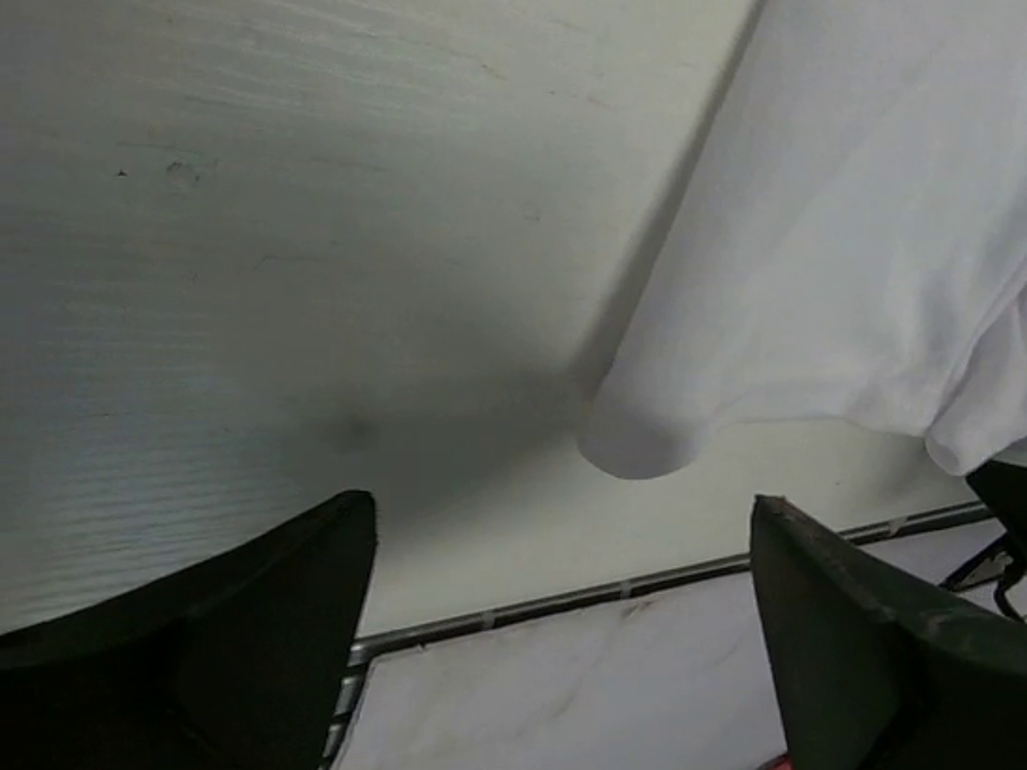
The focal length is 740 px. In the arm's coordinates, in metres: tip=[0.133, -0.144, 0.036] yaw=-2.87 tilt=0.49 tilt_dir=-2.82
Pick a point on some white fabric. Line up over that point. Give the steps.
White fabric: at (947, 167)
Spot straight below the gripper: (506, 423)
Offset right in the picture: about 0.113 m
Offset up in the picture: about 0.034 m
Picture right, in the arm's axes = (cos(yaw), sin(yaw)) = (cos(-2.87), sin(-2.87)) = (-0.963, -0.268)
Picture up, in the arm's axes = (-sin(yaw), cos(yaw)) = (0.268, -0.963)
Move = offset right * picture right + offset up * picture up = 0.113 * (-0.963, -0.268) + 0.034 * (0.268, -0.963) = (-0.100, -0.063) m
New position = tip + move = (0.133, -0.144) + (-0.100, -0.063) = (0.033, -0.207) m
Distance to move = sqrt((-0.100)^2 + (-0.063)^2) = 0.118 m
Already lined up (within 0.02 m)? 0.118 >= 0.02, so no
